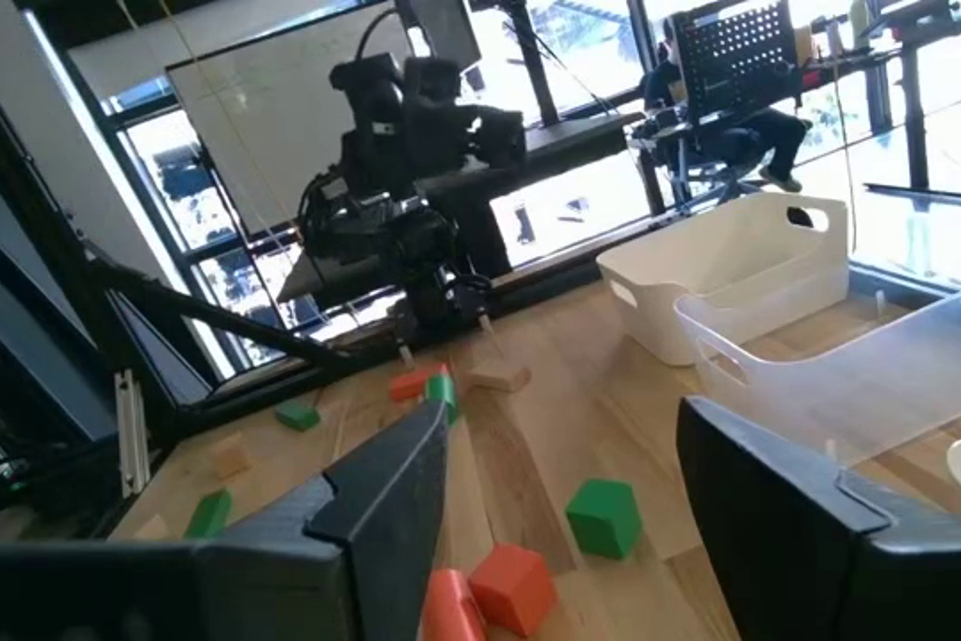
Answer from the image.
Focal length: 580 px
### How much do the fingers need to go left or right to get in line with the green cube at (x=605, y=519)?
40mm right.

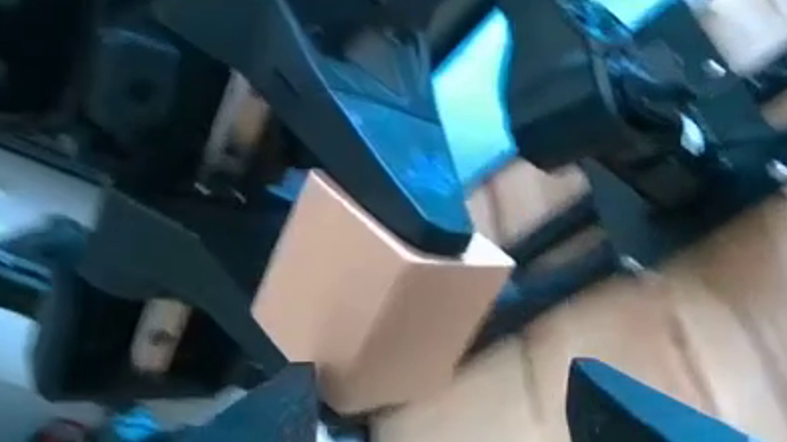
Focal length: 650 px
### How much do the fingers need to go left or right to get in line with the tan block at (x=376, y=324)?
12mm left.

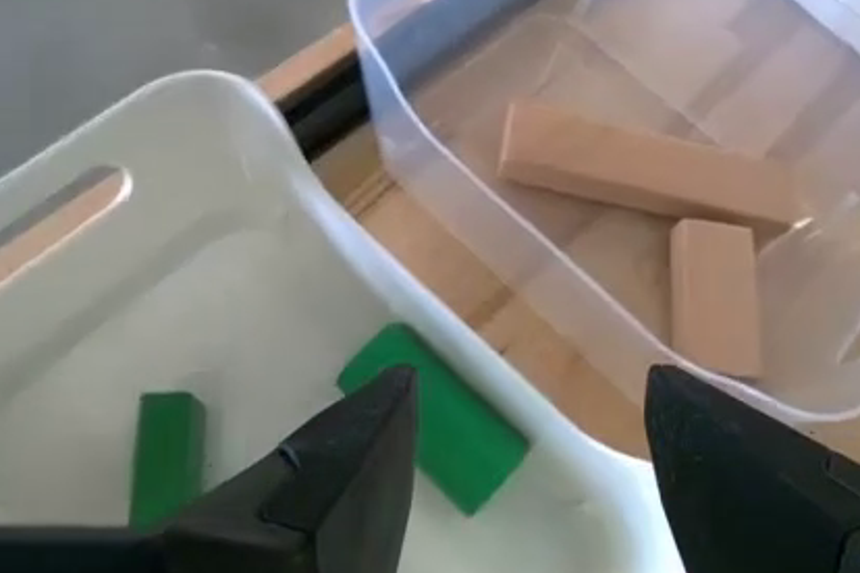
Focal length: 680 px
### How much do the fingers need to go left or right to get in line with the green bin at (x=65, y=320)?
148mm left.

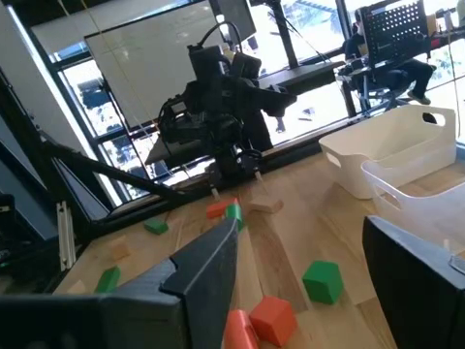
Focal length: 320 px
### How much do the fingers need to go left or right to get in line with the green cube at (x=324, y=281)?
40mm right.

